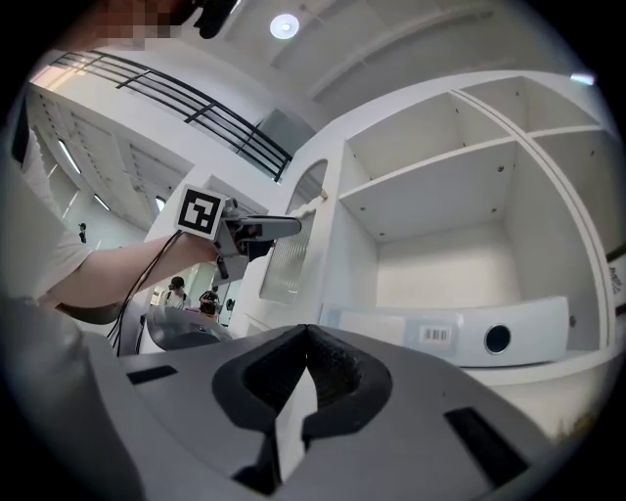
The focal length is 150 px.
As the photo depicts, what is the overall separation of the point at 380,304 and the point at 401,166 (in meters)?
0.527

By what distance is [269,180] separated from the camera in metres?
1.760

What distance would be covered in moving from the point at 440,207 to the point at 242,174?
1.834m

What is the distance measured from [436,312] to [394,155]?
1.883 feet

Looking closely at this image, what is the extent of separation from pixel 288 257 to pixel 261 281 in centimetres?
12.7

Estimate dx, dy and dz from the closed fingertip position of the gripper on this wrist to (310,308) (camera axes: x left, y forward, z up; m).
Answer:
(-0.004, 0.140, -0.047)

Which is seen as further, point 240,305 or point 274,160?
point 274,160

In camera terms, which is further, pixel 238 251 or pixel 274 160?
pixel 274 160

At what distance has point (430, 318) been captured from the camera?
124 millimetres

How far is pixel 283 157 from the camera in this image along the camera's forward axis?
2.251 m

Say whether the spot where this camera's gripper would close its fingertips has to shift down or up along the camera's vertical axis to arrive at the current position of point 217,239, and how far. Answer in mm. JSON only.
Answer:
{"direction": "up", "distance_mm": 70}

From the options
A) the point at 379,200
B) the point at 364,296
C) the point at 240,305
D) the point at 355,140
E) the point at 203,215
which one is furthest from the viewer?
the point at 240,305

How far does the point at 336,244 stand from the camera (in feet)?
0.998

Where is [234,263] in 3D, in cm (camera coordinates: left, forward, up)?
(12.9, 22.8, -2.1)

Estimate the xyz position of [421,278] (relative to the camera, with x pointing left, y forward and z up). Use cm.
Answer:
(-29.7, 34.6, -7.4)

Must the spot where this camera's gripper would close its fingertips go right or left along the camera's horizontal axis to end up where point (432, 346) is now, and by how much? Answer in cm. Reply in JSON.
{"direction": "right", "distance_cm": 13.1}

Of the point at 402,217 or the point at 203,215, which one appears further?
the point at 402,217

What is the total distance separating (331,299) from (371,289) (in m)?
0.189

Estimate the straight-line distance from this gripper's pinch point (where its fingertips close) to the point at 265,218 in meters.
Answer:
0.168

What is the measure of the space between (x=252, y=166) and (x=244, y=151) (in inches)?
20.27

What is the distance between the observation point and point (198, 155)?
1.171m

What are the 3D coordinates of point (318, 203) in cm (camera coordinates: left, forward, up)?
(-1.7, 37.6, 12.6)

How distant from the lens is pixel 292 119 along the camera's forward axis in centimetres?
263.9

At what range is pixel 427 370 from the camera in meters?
0.045

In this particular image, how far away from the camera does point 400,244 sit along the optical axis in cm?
42.6

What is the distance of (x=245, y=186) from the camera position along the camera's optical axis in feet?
4.992

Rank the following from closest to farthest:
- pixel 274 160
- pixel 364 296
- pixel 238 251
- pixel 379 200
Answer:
1. pixel 238 251
2. pixel 379 200
3. pixel 364 296
4. pixel 274 160
